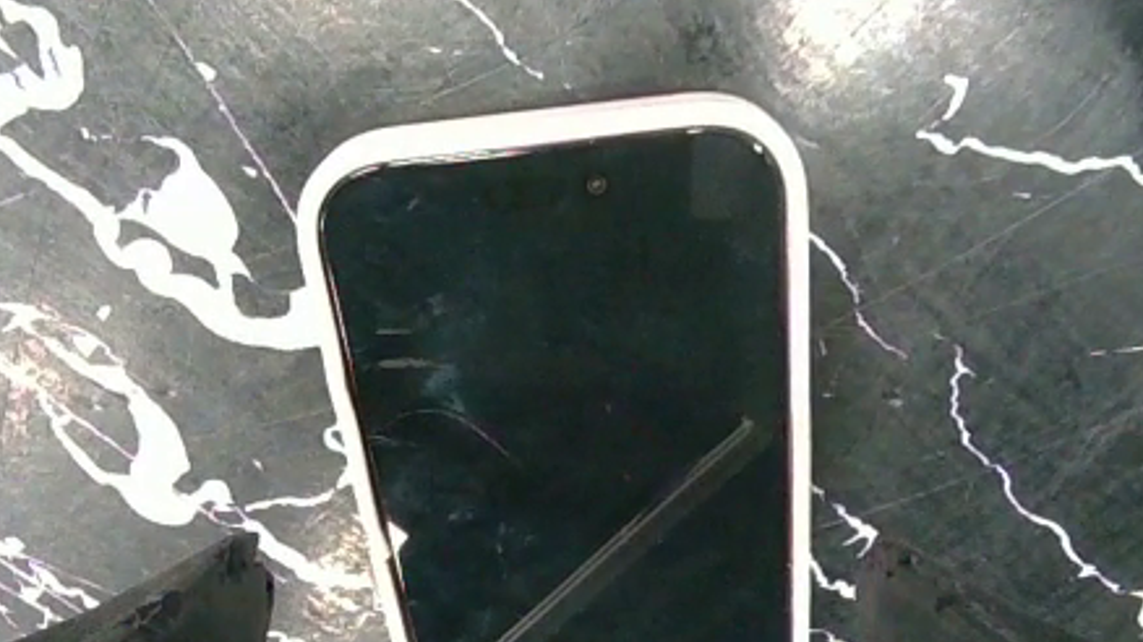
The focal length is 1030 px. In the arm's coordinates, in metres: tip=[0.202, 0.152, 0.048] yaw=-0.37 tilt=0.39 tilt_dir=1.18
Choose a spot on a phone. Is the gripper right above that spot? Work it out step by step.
Phone: pixel (559, 290)
Where the gripper would land: (560, 482)
Offset right in the image ≈ 0.000 m
Offset up in the image ≈ 0.034 m
Image right, in the arm's axes = (cos(yaw), sin(yaw)) = (cos(-0.37), sin(-0.37)) = (0.932, -0.362)
Image up, in the arm's axes = (-sin(yaw), cos(yaw)) = (0.362, 0.932)
Move = offset right * image right + offset up * image up = 0.000 * (0.932, -0.362) + 0.034 * (0.362, 0.932) = (0.012, 0.032) m
New position = tip + move = (0.202, 0.152) + (0.012, 0.032) = (0.214, 0.184) m
Length of the move = sqrt(0.012^2 + 0.032^2) = 0.034 m
Lined up (within 0.02 m)? 0.034 >= 0.02, so no
